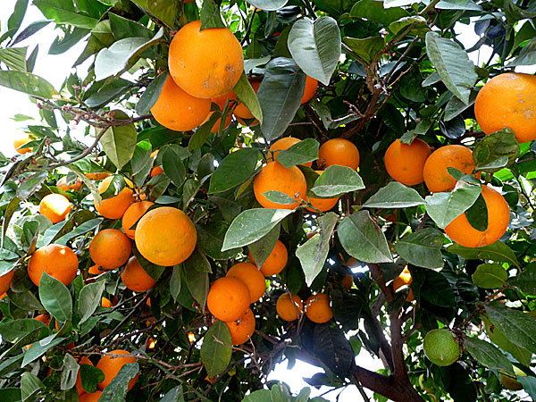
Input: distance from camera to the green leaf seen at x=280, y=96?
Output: Roughly 0.630 m.
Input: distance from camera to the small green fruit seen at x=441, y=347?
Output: Roughly 0.831 m.
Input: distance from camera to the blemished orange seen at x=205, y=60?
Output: Roughly 0.531 m.
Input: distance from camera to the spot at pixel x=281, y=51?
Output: Roughly 0.701 m.
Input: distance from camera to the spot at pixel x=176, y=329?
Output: Roughly 1.040 m.
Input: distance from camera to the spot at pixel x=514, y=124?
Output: Roughly 0.600 m.
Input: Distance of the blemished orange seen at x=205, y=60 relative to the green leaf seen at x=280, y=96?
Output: Roughly 0.124 m.
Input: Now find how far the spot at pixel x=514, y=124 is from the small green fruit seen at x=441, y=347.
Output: Roughly 0.376 m.
